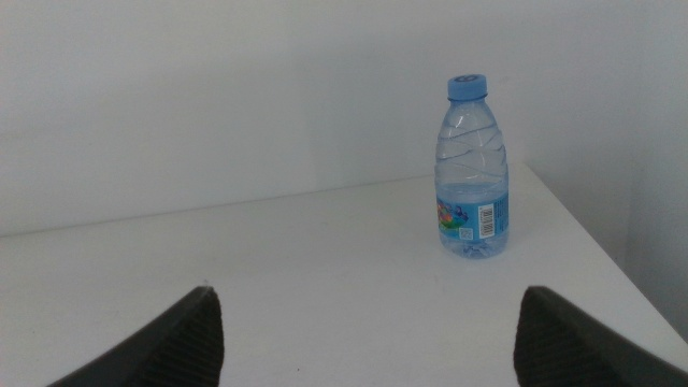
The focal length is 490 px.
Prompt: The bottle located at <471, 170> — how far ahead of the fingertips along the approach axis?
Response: 29 centimeters from the fingertips.

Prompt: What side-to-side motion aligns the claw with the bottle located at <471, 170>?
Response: Probably 10 centimeters to the right.

